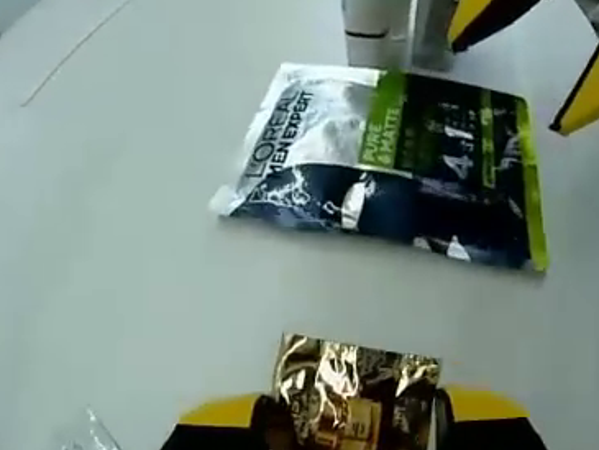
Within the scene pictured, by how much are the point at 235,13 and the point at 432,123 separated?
21.6cm

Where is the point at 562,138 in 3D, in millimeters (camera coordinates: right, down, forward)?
(159, -55, 165)

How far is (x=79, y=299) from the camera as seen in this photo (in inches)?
6.06

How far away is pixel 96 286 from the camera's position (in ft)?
0.51

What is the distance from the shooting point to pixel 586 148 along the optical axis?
0.16m

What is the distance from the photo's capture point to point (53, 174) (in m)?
0.20

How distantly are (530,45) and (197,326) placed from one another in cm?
31.2

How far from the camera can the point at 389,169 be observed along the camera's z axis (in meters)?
0.16

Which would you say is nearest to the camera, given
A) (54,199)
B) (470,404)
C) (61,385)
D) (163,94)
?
(470,404)

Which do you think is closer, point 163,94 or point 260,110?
point 260,110

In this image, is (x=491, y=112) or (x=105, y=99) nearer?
(x=491, y=112)

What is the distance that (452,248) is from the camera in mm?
137

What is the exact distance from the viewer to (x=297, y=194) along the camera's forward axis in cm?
16.1

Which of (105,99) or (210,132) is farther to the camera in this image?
(105,99)

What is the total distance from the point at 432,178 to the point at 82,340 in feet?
0.62

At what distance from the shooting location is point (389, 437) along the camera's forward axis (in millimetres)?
105

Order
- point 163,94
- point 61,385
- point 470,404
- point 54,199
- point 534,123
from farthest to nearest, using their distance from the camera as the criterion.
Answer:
point 163,94, point 54,199, point 534,123, point 61,385, point 470,404

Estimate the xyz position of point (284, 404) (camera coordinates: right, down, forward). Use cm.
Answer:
(-0.7, 6.6, 11.7)

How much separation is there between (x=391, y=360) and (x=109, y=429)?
12.9 cm

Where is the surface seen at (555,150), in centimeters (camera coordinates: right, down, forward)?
(14.9, -4.6, 16.1)

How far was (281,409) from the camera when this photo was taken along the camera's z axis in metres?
0.12

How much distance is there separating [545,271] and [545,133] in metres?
0.09

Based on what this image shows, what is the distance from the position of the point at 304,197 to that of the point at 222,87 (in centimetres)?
11.0
